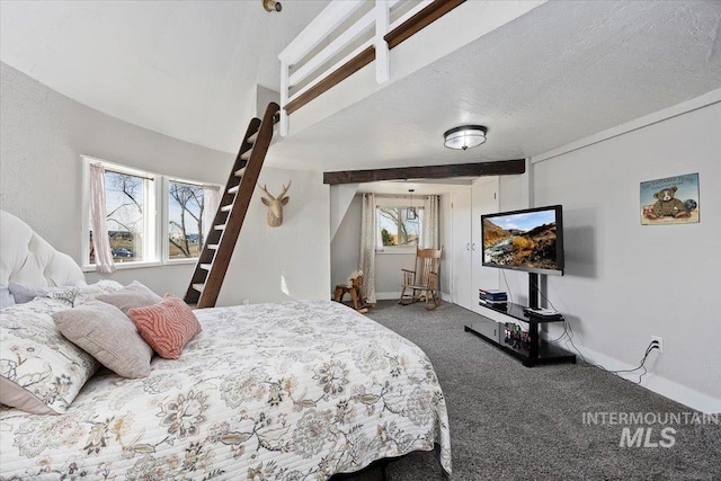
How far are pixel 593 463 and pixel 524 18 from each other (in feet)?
7.15

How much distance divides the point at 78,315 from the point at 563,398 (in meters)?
2.92

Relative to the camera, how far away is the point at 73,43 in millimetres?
2039

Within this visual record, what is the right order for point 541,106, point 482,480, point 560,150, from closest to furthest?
point 482,480
point 541,106
point 560,150

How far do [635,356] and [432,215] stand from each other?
12.7 feet

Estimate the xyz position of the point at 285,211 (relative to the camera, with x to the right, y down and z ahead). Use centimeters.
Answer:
(-99, -39, 427)

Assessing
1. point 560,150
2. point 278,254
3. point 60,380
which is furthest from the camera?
point 278,254

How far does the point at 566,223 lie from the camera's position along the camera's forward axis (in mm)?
3336

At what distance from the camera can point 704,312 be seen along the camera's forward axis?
2.20 m

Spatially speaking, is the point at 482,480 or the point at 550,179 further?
the point at 550,179

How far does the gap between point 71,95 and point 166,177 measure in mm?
1037

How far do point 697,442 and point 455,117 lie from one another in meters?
2.48

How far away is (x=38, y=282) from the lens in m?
1.82

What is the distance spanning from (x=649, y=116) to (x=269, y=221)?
150 inches

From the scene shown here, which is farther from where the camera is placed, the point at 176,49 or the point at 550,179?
the point at 550,179

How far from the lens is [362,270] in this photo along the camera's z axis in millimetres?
5719

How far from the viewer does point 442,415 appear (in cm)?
153

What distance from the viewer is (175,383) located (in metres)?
1.19

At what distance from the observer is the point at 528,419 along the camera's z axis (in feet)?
6.81

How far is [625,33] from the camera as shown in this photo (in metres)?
1.46

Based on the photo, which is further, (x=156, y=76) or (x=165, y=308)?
(x=156, y=76)

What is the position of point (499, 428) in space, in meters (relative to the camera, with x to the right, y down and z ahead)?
(0.85, 1.15, 1.98)

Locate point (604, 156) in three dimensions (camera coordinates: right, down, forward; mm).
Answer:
(2183, -756, 2893)
